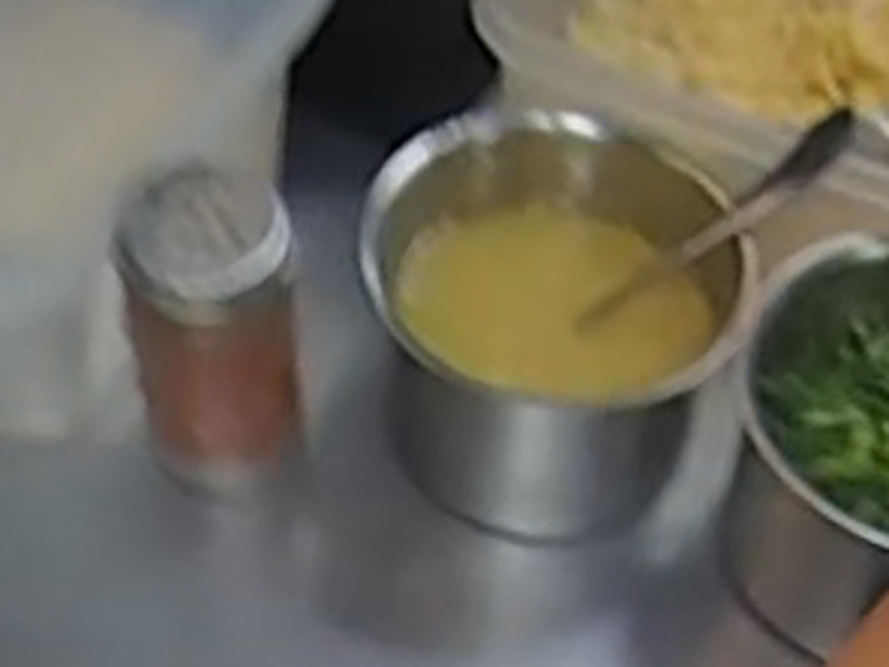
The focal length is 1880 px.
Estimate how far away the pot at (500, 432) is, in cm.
70.5
